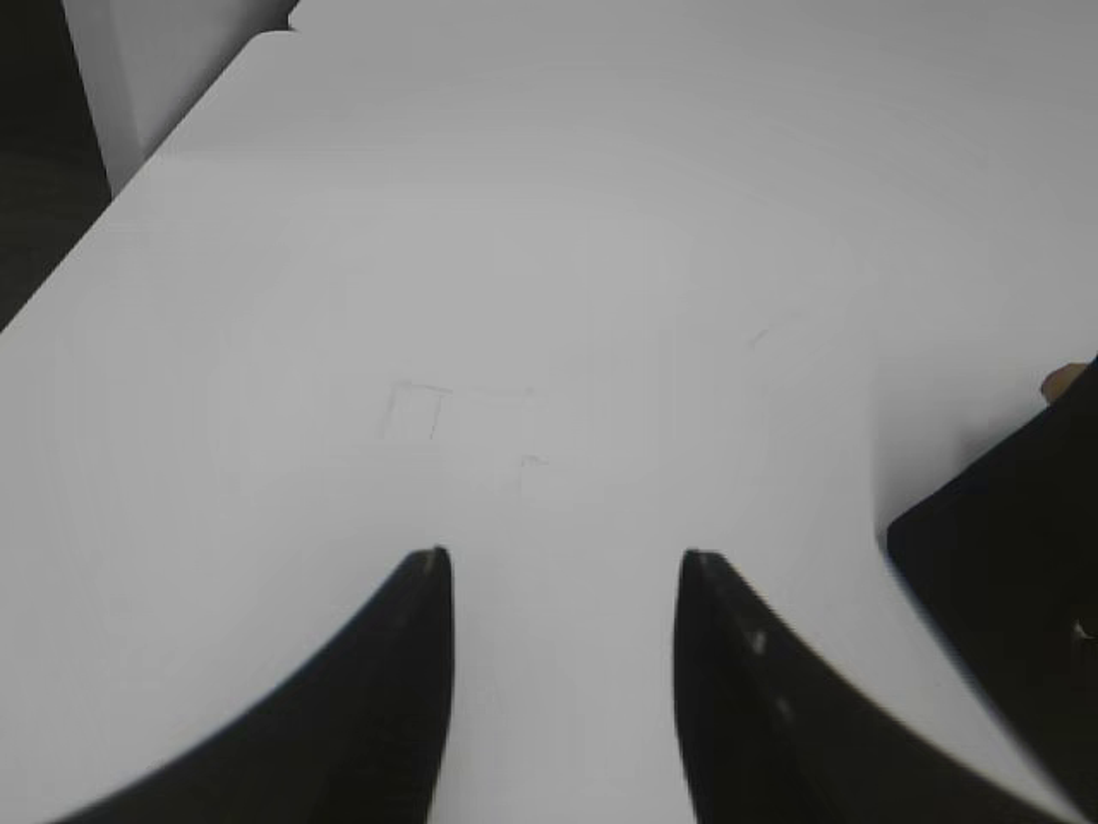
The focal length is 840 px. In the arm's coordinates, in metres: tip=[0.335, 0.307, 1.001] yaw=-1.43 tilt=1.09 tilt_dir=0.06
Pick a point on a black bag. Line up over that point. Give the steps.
Black bag: pixel (1014, 550)
Spot straight below the gripper: below the picture
Error right in the picture ≈ 0.199 m
Error up in the picture ≈ 0.117 m
Picture right, in the arm's axes = (cos(yaw), sin(yaw)) = (cos(-1.43), sin(-1.43)) = (0.140, -0.990)
Picture up, in the arm's axes = (-sin(yaw), cos(yaw)) = (0.990, 0.140)
Move = error right × picture right + error up × picture up = 0.199 × (0.140, -0.990) + 0.117 × (0.990, 0.140) = (0.144, -0.181) m
Target = tip + move = (0.335, 0.307) + (0.144, -0.181) = (0.479, 0.126) m
Distance to move = √(0.144² + (-0.181)²) = 0.231 m
Lined up already (within 0.02 m)? 0.231 ≥ 0.02, so no
